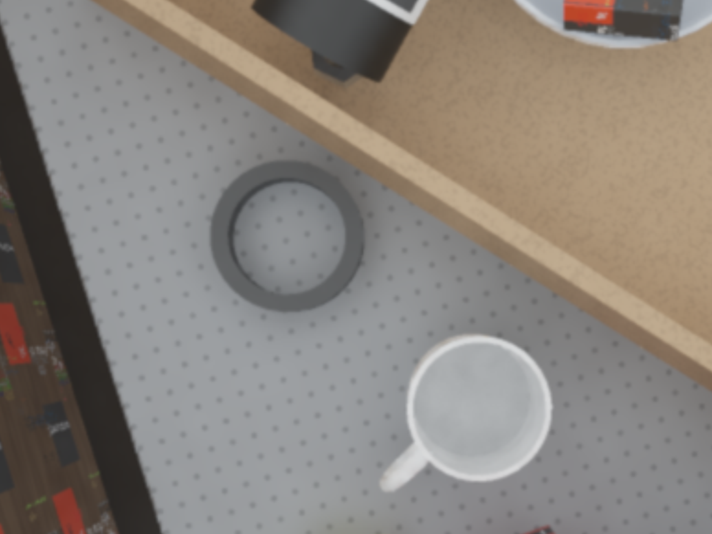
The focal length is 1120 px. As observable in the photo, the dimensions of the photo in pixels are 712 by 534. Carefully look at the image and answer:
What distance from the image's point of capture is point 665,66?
75.3cm

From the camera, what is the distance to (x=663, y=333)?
630mm

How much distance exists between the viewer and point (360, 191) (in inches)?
30.04

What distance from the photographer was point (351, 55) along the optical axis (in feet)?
2.125

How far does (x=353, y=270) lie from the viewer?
29.01 inches

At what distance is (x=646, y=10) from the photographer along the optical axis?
2.103 feet

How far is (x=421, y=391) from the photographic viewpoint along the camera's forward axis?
2.463 feet

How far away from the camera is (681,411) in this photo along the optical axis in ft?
2.444
